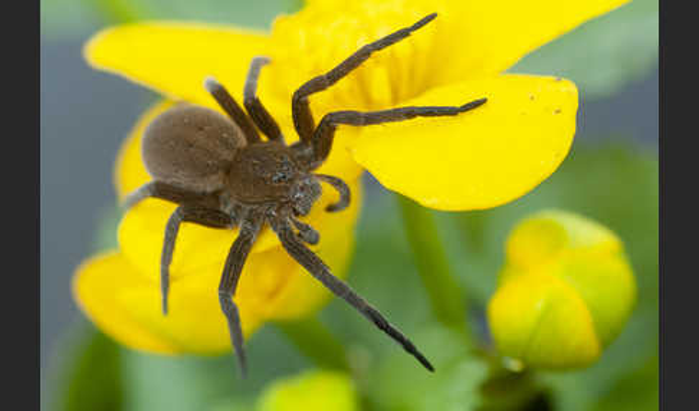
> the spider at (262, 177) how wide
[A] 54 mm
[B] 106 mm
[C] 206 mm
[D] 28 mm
D
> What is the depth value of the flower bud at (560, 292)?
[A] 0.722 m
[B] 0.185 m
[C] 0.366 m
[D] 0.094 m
D
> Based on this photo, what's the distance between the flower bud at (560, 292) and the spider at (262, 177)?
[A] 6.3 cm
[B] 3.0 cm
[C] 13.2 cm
B
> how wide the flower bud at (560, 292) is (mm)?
11 mm
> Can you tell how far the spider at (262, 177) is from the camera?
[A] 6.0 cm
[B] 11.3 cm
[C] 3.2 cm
B
